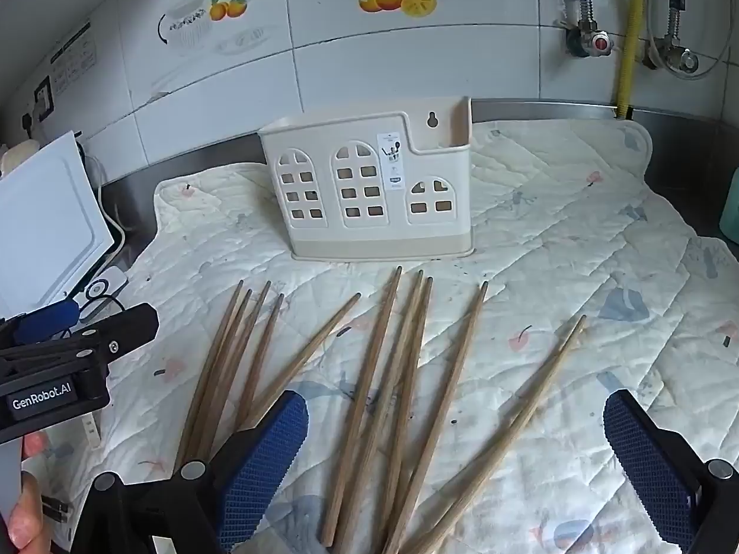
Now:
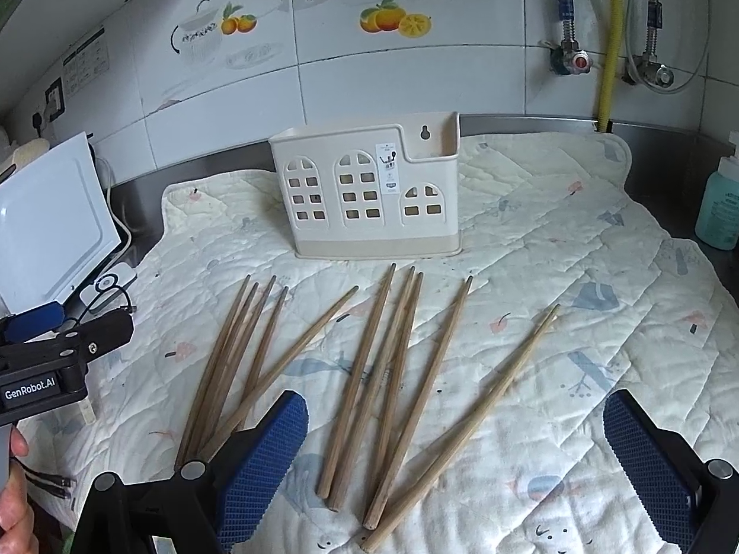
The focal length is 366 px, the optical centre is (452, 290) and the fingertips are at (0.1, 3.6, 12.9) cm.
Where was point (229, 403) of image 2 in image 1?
[222, 430]
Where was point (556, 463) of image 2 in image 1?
[585, 505]
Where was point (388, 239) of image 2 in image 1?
[393, 238]
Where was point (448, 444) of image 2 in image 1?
[466, 485]
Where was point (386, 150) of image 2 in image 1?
[389, 141]
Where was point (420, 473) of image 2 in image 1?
[435, 519]
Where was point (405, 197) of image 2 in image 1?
[411, 192]
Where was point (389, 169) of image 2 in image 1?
[393, 162]
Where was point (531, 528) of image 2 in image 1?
out of view
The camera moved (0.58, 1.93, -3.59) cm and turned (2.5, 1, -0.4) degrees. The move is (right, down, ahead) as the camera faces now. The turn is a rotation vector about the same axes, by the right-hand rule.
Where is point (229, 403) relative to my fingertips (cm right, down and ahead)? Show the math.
Match in image 1: (222, 430)
Lens distortion: too large to triangulate
Depth ≈ 23.1 cm
Right of the camera ≈ -16.9 cm
Down from the camera ≈ 8.6 cm
Offset = (right, down, depth) − fingertips = (-16.9, 8.6, 23.1) − (0.1, 3.6, 12.9) = (-17.0, 5.0, 10.2) cm
If I closed now, would that point be between the fingertips? no
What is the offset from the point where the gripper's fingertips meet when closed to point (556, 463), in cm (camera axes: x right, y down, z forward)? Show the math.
Match in image 1: (585, 505)
Lens distortion: too large to triangulate
Depth ≈ 19.3 cm
Right of the camera ≈ 6.2 cm
Down from the camera ≈ 10.2 cm
Offset = (right, down, depth) − fingertips = (6.2, 10.2, 19.3) − (0.1, 3.6, 12.9) = (6.1, 6.6, 6.4) cm
If I closed now, would that point be between the fingertips? no
